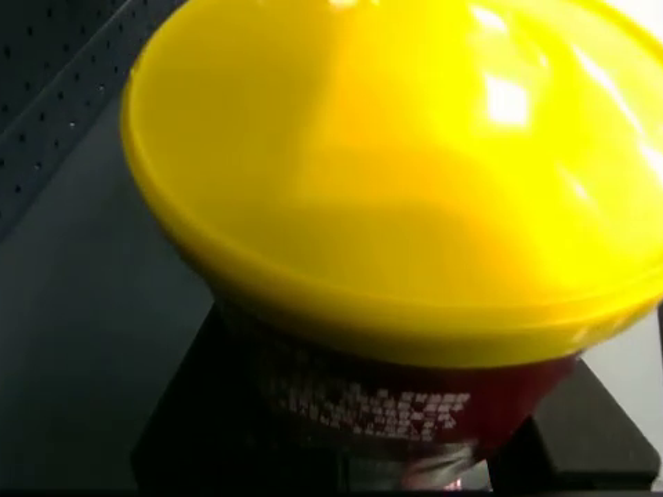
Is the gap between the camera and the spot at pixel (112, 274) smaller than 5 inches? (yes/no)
no

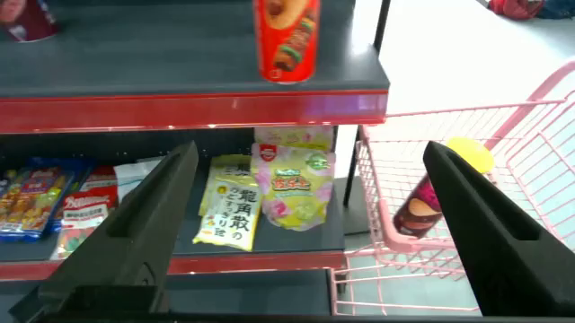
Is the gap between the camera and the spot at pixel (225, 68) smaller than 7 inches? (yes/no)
no

